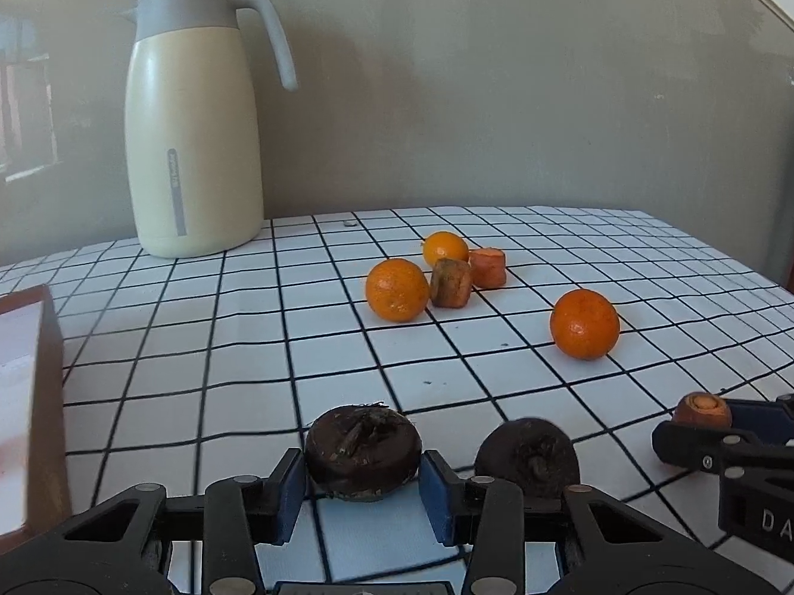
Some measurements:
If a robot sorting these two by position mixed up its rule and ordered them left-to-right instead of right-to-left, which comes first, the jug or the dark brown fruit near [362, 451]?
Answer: The jug
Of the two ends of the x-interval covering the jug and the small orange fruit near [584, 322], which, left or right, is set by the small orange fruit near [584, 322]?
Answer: Right
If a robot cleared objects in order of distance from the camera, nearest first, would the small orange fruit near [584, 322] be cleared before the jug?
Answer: Yes
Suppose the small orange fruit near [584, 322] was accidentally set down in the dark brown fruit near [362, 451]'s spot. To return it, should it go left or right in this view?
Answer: Right
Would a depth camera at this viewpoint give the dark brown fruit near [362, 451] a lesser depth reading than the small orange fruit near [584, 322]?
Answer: Yes
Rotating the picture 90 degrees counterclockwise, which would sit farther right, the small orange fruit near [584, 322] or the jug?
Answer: The small orange fruit
